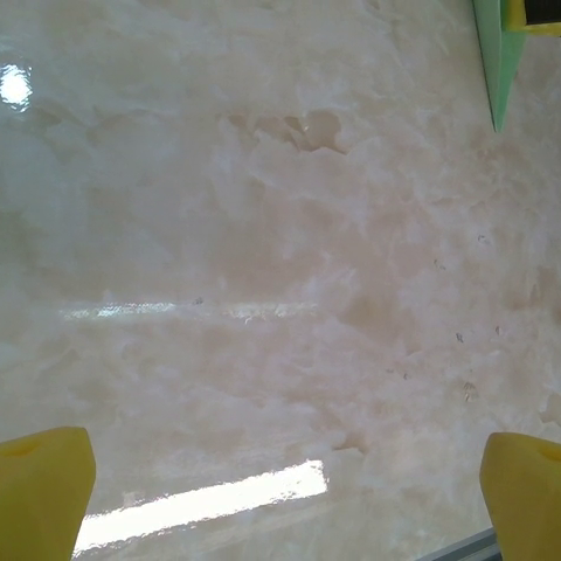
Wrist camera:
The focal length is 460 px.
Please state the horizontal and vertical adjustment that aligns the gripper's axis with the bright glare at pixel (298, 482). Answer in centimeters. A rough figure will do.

The gripper should go 1 cm to the right and 15 cm down.

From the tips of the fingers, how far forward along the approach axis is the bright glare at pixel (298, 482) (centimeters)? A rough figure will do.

About 12 cm, forward only.

